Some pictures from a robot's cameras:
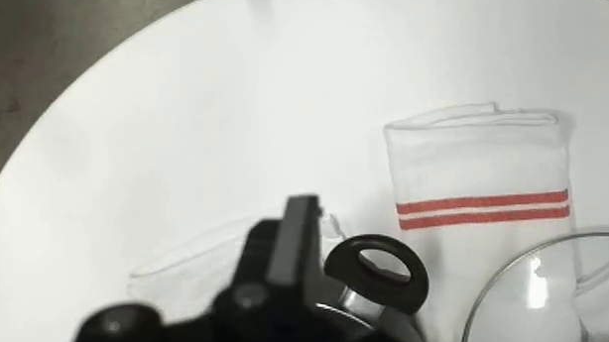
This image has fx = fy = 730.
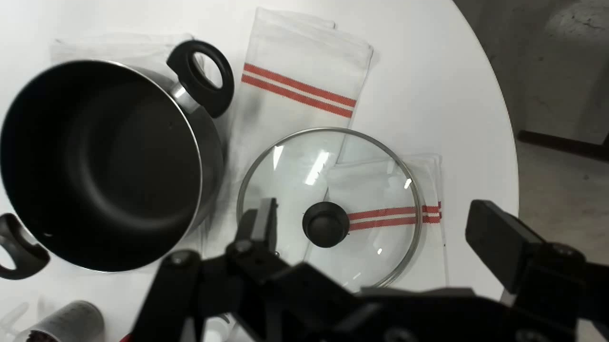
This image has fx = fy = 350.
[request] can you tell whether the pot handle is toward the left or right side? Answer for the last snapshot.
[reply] left
